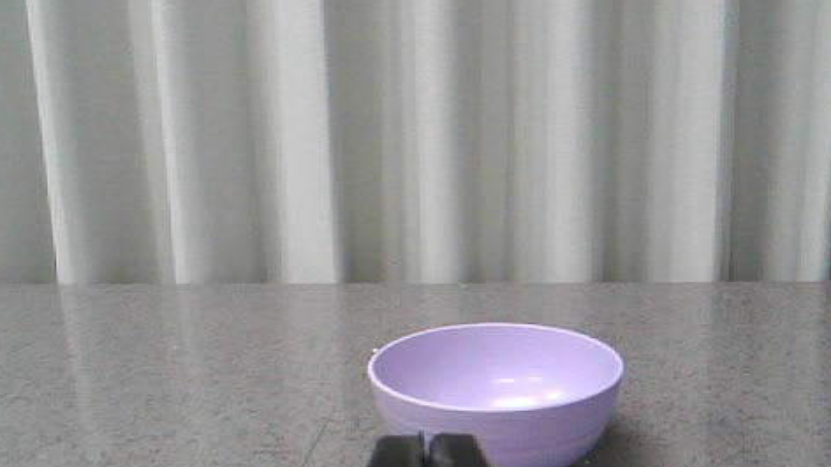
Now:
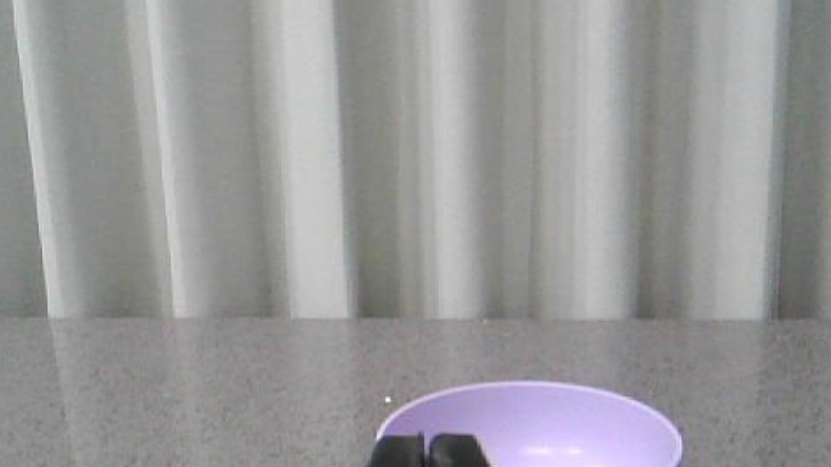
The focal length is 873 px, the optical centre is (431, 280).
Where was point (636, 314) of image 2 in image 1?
[600, 278]
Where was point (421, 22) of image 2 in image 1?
[403, 10]
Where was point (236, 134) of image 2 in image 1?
[232, 114]
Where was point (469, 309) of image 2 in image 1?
[449, 272]
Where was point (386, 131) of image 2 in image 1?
[371, 111]
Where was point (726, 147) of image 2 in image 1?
[680, 125]
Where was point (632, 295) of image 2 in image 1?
[597, 259]
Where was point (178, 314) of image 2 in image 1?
[180, 280]
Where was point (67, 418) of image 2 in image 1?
[88, 367]
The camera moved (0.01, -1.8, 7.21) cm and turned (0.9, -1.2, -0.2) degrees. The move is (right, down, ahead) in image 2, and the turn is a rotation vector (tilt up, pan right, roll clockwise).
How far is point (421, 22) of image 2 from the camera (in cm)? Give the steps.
Match in image 1: (403, 10)
Lens distortion: small
Corrected for the turn = (403, 10) rotated by (-0.9, 1.2, 0.2) degrees = (422, 25)
Disparity in y = 25 - 22 = 3 px, too small to triangulate
Depth by eye ≈ 75.5 cm
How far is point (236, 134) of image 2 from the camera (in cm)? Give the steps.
Match in image 1: (232, 114)
Lens distortion: small
Corrected for the turn = (232, 114) rotated by (-0.9, 1.2, 0.2) degrees = (252, 128)
Disparity in x = 252 - 236 = 16 px
Pixels from centre = 252 - 431 = -179 px
Depth = (focal length · move right - pixels from centre · move ahead) / disparity = (873 · 0.01 - (-179) · 7.21) / 16 = (8.73 - (-1290.59)) / 16 = 1299.32 / 16 = 81.2 cm
